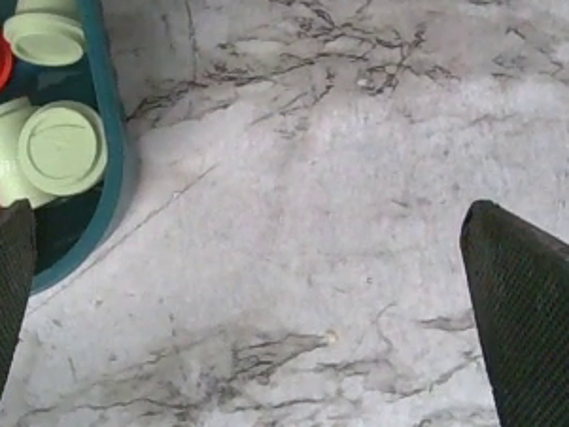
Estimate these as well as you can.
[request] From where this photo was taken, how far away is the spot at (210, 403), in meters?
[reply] Depth: 0.319 meters.
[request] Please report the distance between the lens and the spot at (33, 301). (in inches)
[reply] That's 12.8 inches.
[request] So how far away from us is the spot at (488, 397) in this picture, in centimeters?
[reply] About 31.2 centimeters from the camera.
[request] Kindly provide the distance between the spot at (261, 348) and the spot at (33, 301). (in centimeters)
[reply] It comes to 10.2 centimeters.
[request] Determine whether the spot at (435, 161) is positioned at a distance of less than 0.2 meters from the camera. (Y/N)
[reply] N
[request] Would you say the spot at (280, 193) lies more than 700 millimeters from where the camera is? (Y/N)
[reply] N
